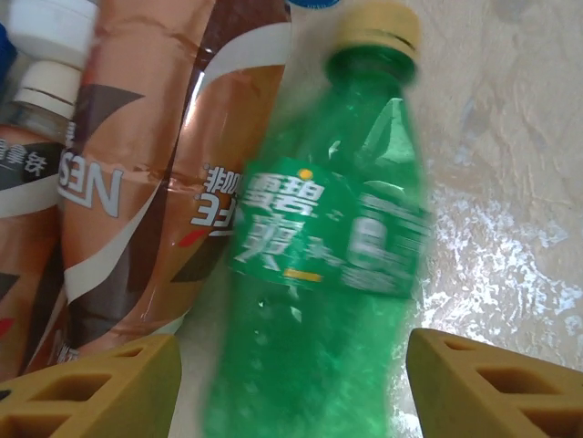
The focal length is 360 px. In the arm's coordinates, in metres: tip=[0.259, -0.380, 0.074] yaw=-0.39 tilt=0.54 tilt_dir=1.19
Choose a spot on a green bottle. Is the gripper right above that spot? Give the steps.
Green bottle: pixel (331, 237)
Going straight down, the gripper lands at: (291, 316)
Offset right in the image ≈ 0.010 m
Offset up in the image ≈ 0.028 m
Image right, in the arm's axes = (cos(yaw), sin(yaw)) = (cos(-0.39), sin(-0.39)) = (0.925, -0.380)
Image up, in the arm's axes = (-sin(yaw), cos(yaw)) = (0.380, 0.925)
Move = offset right × image right + offset up × image up = 0.010 × (0.925, -0.380) + 0.028 × (0.380, 0.925) = (0.020, 0.022) m
Target = tip + move = (0.259, -0.380) + (0.020, 0.022) = (0.279, -0.358) m
Length of the move = √(0.020² + 0.022²) = 0.030 m
Lined up (within 0.02 m)? 0.030 ≥ 0.02, so no
